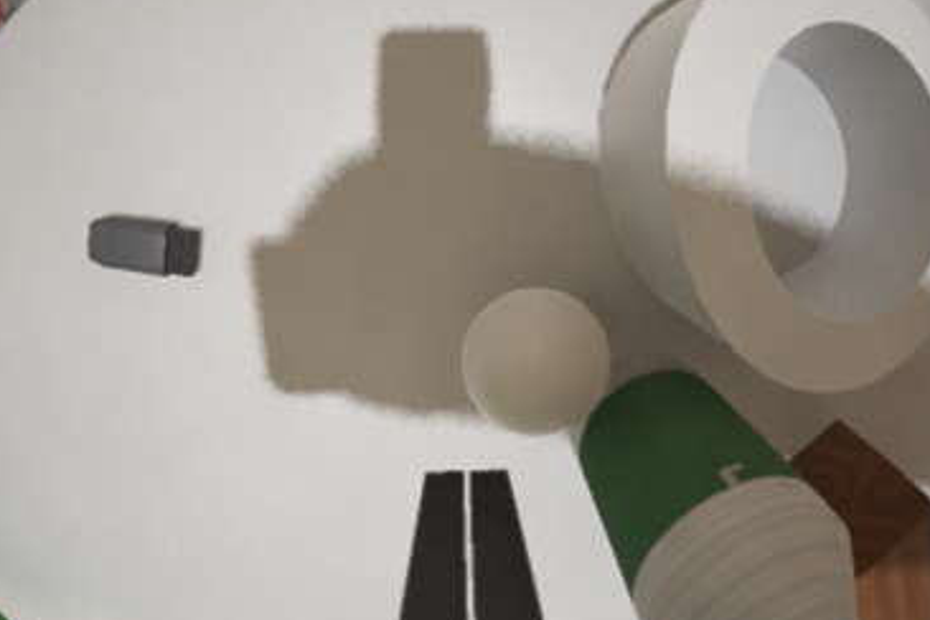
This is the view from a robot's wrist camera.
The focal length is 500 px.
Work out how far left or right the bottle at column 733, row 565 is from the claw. Right 4.7 cm
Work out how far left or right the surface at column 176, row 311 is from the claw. Left 9.4 cm
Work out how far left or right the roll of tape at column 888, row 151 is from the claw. Right 13.2 cm
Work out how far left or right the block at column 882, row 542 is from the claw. Right 13.9 cm
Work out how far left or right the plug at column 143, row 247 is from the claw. Left 9.7 cm
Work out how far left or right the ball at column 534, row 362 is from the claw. Right 1.6 cm
